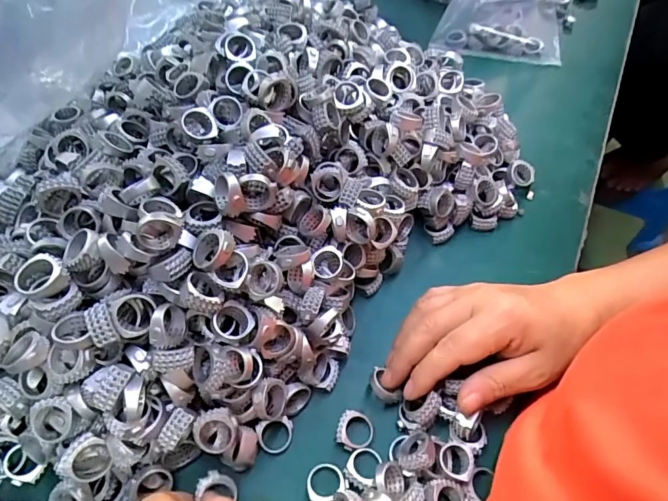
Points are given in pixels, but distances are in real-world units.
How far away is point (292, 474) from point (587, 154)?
38.2 centimetres

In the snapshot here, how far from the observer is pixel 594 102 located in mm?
465

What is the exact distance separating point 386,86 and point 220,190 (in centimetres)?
16.5

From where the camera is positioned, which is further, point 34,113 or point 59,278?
point 34,113

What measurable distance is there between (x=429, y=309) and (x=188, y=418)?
0.165 meters

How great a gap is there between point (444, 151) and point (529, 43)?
231 mm

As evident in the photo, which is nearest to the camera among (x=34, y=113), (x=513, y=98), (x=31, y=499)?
(x=31, y=499)

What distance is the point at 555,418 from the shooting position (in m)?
0.245

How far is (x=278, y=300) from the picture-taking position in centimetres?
27.5

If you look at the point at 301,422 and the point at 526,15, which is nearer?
the point at 301,422

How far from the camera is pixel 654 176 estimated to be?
3.248ft

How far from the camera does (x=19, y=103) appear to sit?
0.380 metres

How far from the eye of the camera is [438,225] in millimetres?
374

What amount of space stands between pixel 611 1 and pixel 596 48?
3.23 inches

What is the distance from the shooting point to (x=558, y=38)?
50.0 cm

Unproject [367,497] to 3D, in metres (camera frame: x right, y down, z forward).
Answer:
(0.019, 0.140, 0.257)

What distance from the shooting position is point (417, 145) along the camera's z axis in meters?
0.351

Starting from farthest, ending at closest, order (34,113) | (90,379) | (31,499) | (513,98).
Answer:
(513,98) > (34,113) > (31,499) > (90,379)

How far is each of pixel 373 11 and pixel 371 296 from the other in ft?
1.199

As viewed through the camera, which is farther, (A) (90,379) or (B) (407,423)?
(B) (407,423)

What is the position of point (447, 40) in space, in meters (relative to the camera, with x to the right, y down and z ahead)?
(0.126, -0.233, 0.503)

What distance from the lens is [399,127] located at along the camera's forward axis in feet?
1.095

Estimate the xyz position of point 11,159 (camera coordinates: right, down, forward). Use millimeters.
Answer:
(-260, -73, 365)
